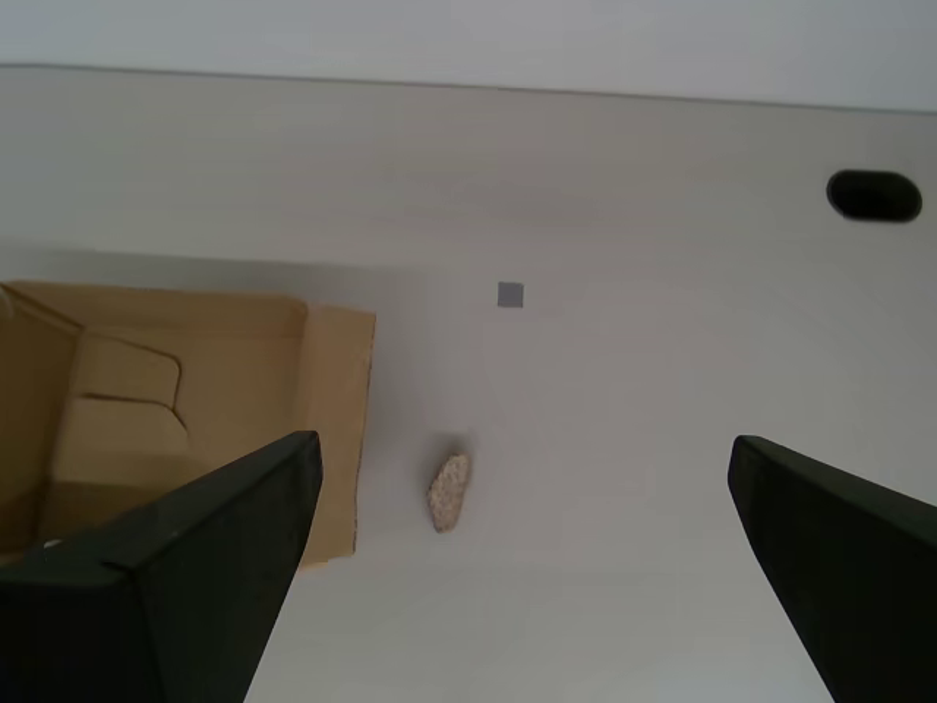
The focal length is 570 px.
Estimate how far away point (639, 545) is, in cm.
49.3
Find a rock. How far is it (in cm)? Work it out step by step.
Location: (447, 489)
Opposite edges: (436, 530), (457, 454)
Size in pixels = sqrt((457 - 436)^2 + (530 - 454)^2) = 79 px
True size: about 6.6 cm
Depth = focal length * true size / size in pixels = 570 * 6.6 / 79 = 47.6 cm
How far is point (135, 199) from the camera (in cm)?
56.3
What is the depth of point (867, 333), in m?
0.551
